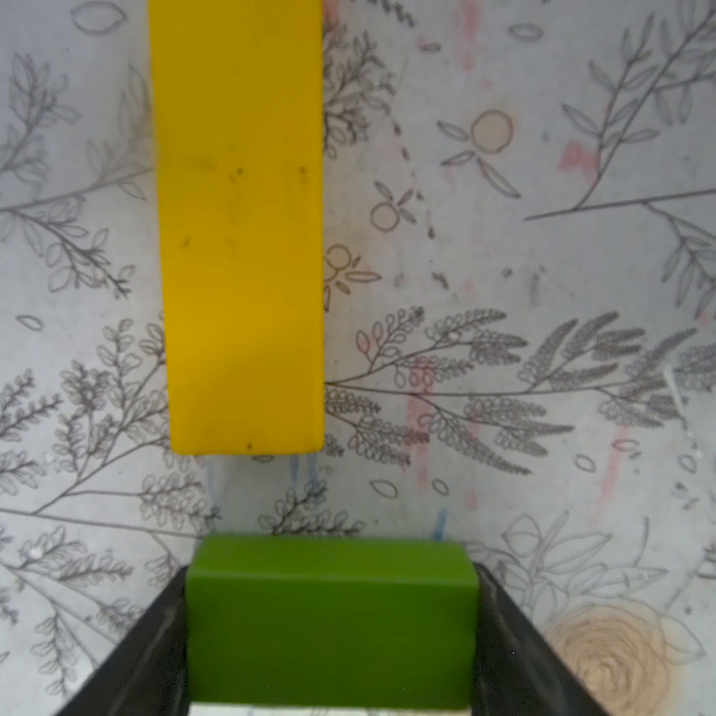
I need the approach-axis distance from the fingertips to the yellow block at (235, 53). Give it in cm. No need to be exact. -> 2 centimeters.
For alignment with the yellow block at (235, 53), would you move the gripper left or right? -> Left.
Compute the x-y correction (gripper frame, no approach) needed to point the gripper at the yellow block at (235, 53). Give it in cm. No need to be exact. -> 2 centimeters to the left; 10 centimeters up.
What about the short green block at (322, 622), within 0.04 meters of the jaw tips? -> Yes.
